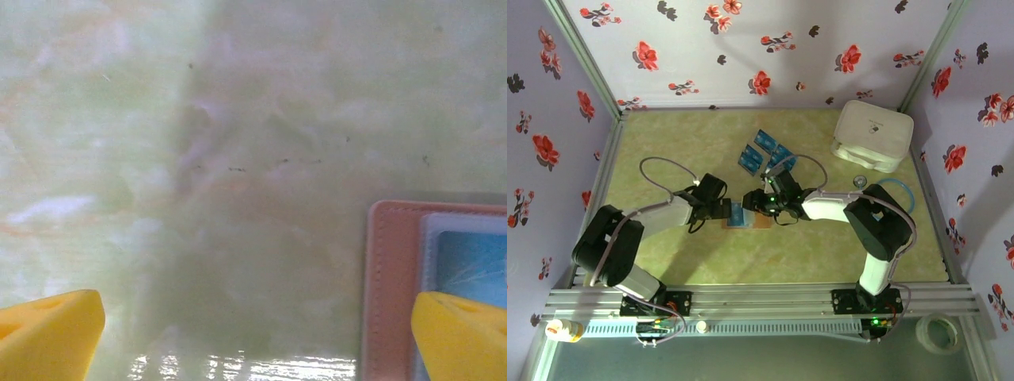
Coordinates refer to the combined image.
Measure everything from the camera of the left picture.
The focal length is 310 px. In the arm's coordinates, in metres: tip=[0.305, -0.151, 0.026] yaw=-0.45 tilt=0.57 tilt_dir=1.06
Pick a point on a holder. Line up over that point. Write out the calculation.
Holder: at (392, 286)
Where the gripper would land: (255, 278)
Offset right in the picture ≈ 0.048 m
Offset up in the picture ≈ -0.003 m
Picture right, in the arm's axes = (cos(yaw), sin(yaw)) = (cos(-0.45), sin(-0.45)) = (0.900, -0.435)
Picture up, in the arm's axes = (-sin(yaw), cos(yaw)) = (0.435, 0.900)
Move = offset right · picture right + offset up · picture up = 0.048 · (0.900, -0.435) + (-0.003) · (0.435, 0.900) = (0.042, -0.024) m
Goal = tip + move = (0.305, -0.151) + (0.042, -0.024) = (0.347, -0.175) m
Distance to move = √(0.042² + (-0.024)²) = 0.048 m
Already lined up (within 0.02 m)? 0.048 ≥ 0.02, so no
